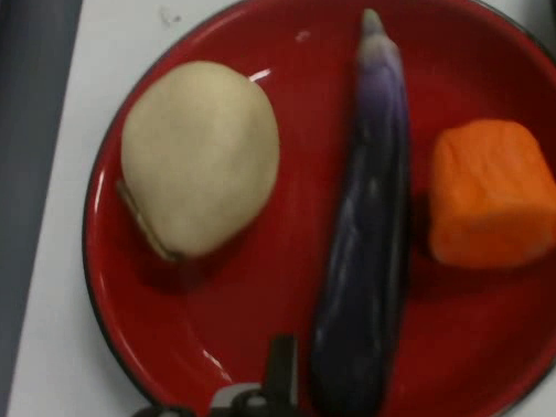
Question: Which is horizontally closer to the image's left edge, the potato or the carrot chunk?
Answer: the potato

Question: In a photo editor, should I drag the potato right or left to bring it horizontally closer to the carrot chunk?
Answer: right

Question: Suppose the gripper picks items starting from the bottom of the frame and working up. Which of the carrot chunk or the eggplant does it pick second?
Answer: the carrot chunk

Question: In an unaltered print of this photo, which half, right or left, should you tell a friend to check for the part of the red plate at (x=188, y=328)?
Answer: left

